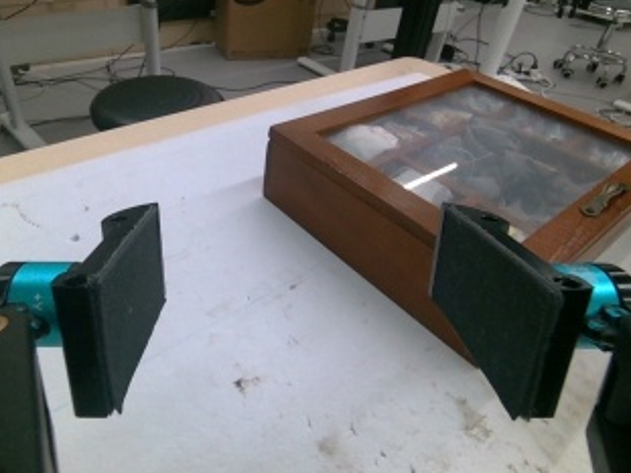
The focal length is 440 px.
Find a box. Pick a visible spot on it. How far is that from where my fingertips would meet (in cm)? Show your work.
Where the fingertips would meet: pixel (299, 237), depth ≈ 11.2 cm
Box: pixel (264, 13), depth ≈ 242.6 cm
Forward = object depth − fingertip depth = 242.6 − 11.2 = 231.4 cm
Right of the fingertips ≈ 1.7 cm
Down from the fingertips ≈ -119.7 cm
Straight-line distance = √(forward² + right² + down²) = √(231.4² + 1.7² + (-119.7)²) = 260.5 cm
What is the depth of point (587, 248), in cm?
24.7
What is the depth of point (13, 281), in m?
0.081
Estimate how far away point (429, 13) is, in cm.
130.9
